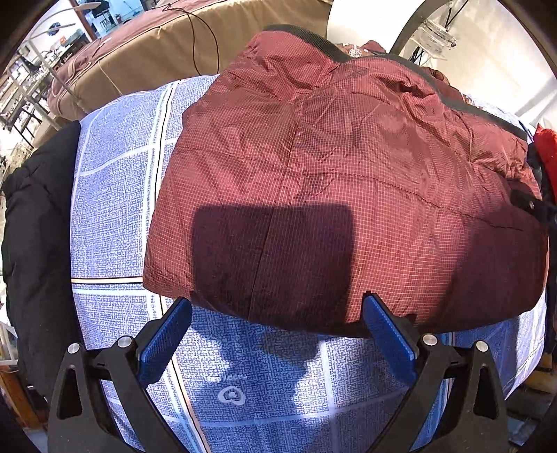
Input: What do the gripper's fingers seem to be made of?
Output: They look like black plastic.
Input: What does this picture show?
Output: A pair of black gripper fingers is held over a crumpled reddish-brown garment lying on a patterned blue cloth.
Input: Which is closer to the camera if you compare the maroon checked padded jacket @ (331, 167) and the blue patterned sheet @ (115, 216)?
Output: the maroon checked padded jacket
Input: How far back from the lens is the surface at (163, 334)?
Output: approx. 7.3 centimetres
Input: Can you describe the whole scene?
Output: A surface covered with patterned cloth fills most of the view, with a crumpled piece of clothing lying across it and casting shadows falling over both. Two dark gripper fingers reach in from the bottom edge. Around the borders there are other items, including something black on the left and a tan, cushion-like shape at the top.
